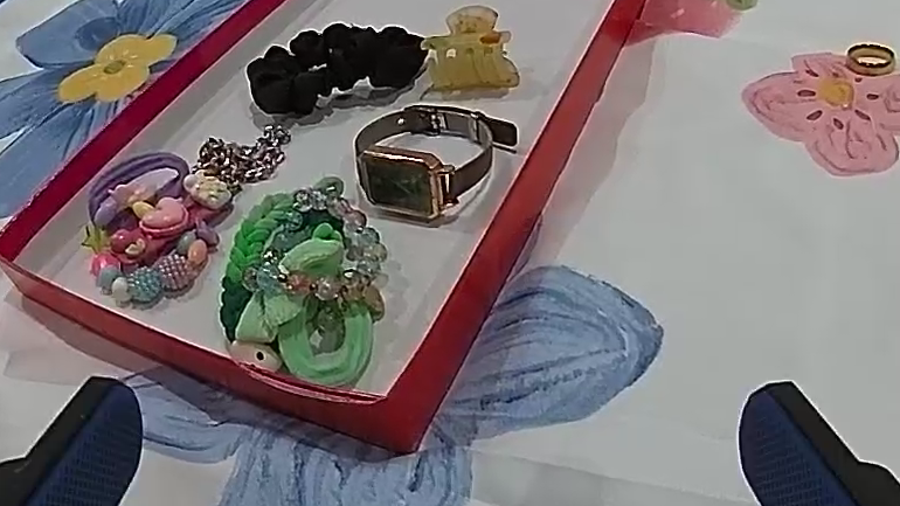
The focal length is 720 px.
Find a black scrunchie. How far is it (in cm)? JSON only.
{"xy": [331, 66], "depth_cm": 33.5}
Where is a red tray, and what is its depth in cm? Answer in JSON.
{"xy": [385, 421], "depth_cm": 17.5}
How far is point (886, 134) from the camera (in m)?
0.235
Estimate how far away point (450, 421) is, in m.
0.185
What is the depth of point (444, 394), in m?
0.193
